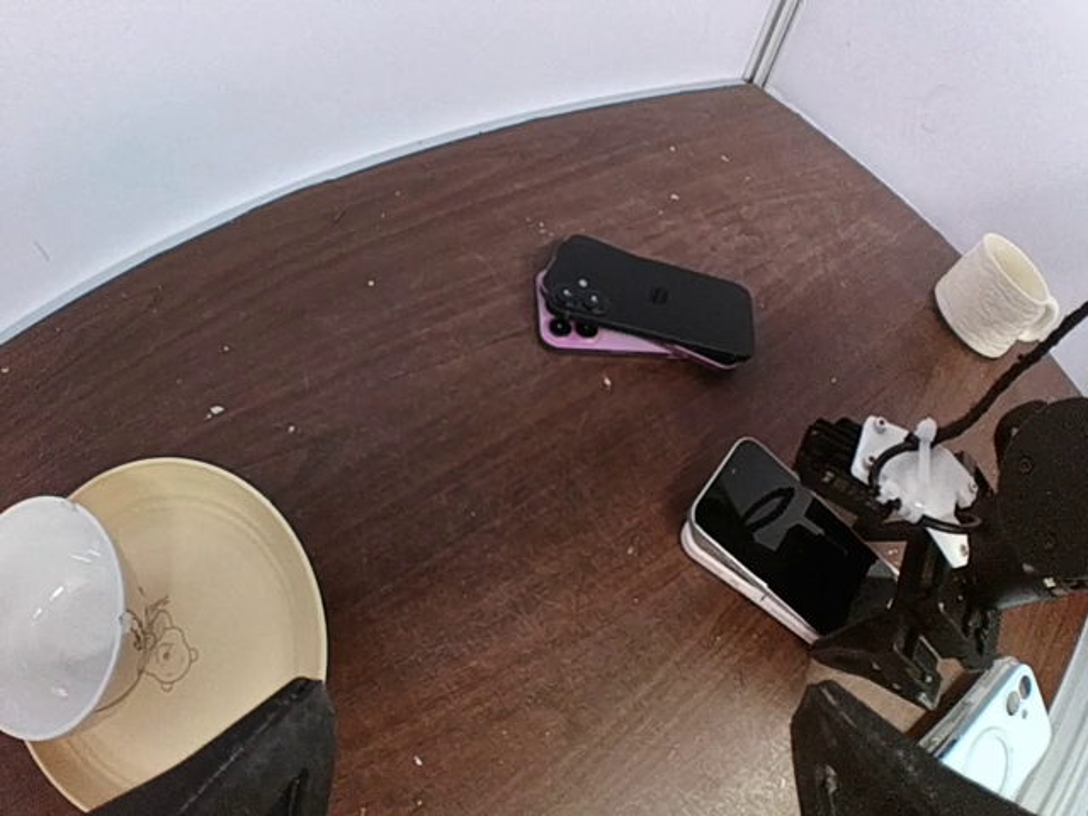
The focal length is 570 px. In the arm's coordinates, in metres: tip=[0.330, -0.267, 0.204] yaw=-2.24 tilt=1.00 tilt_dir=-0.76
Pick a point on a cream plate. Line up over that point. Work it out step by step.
Cream plate: pixel (232, 616)
Going straight down, the gripper lands at: (506, 738)
Gap right in the image ≈ -0.148 m
Gap up in the image ≈ 0.045 m
Image right, in the arm's axes = (cos(yaw), sin(yaw)) = (cos(-2.24), sin(-2.24)) = (-0.620, -0.784)
Image up, in the arm's axes = (-sin(yaw), cos(yaw)) = (0.784, -0.620)
Move = gap right · image right + gap up · image up = -0.148 · (-0.620, -0.784) + 0.045 · (0.784, -0.620) = (0.127, 0.088) m
New position = tip + move = (0.330, -0.267) + (0.127, 0.088) = (0.457, -0.179) m
Distance to move = √(0.127² + 0.088²) = 0.155 m
Lined up before moving (within 0.02 m)? 0.155 ≥ 0.02, so no
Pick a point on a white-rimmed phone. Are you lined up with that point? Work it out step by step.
White-rimmed phone: pixel (757, 527)
Going straight down, the gripper lands at: (506, 738)
Gap right in the image ≈ 0.135 m
Gap up in the image ≈ 0.112 m
Image right, in the arm's axes = (cos(yaw), sin(yaw)) = (cos(-2.24), sin(-2.24)) = (-0.620, -0.784)
Image up, in the arm's axes = (-sin(yaw), cos(yaw)) = (0.784, -0.620)
Move = gap right · image right + gap up · image up = 0.135 · (-0.620, -0.784) + 0.112 · (0.784, -0.620) = (0.004, -0.175) m
New position = tip + move = (0.330, -0.267) + (0.004, -0.175) = (0.334, -0.442) m
Distance to move = √(0.004² + (-0.175)²) = 0.175 m
Lined up (within 0.02 m)? 0.175 ≥ 0.02, so no
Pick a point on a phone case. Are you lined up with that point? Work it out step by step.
Phone case: pixel (667, 305)
Going straight down, the gripper lands at: (506, 738)
Gap right in the image ≈ 0.093 m
Gap up in the image ≈ 0.268 m
Image right, in the arm's axes = (cos(yaw), sin(yaw)) = (cos(-2.24), sin(-2.24)) = (-0.620, -0.784)
Image up, in the arm's axes = (-sin(yaw), cos(yaw)) = (0.784, -0.620)
Move = gap right · image right + gap up · image up = 0.093 · (-0.620, -0.784) + 0.268 · (0.784, -0.620) = (0.152, -0.239) m
New position = tip + move = (0.330, -0.267) + (0.152, -0.239) = (0.482, -0.506) m
Distance to move = √(0.152² + (-0.239)²) = 0.283 m
Lined up (within 0.02 m)? 0.283 ≥ 0.02, so no
